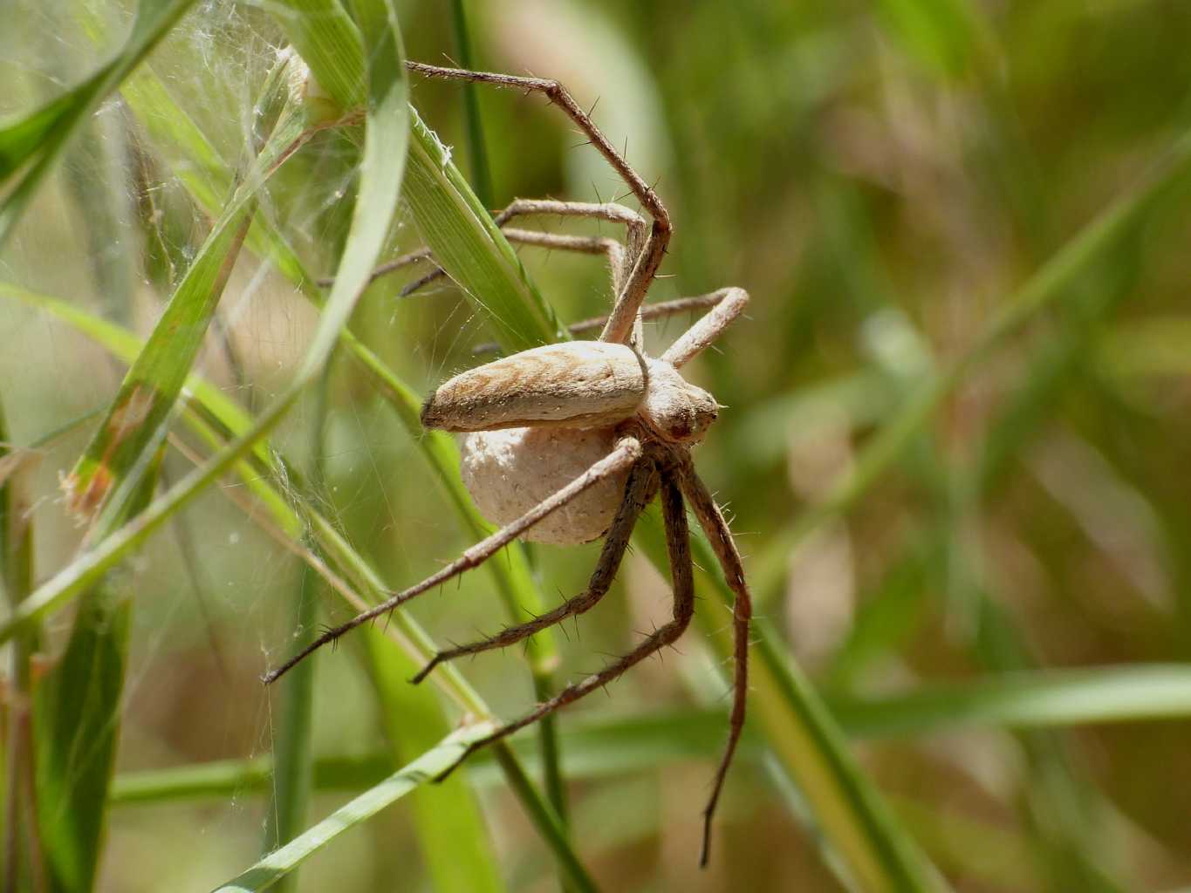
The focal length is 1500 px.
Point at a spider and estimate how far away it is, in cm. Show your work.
Location: (587, 437)
Edge pixels: (557, 85), (701, 860)
Size in the image = sqrt((701 - 557)^2 + (860 - 85)^2) = 788 px
Actual size ≈ 4.1 cm
Depth = focal length * actual size / size in the image = 1500 * 4.1 / 788 = 7.8 cm
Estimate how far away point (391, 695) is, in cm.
7.5
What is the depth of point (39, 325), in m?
0.07
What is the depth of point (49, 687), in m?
0.06
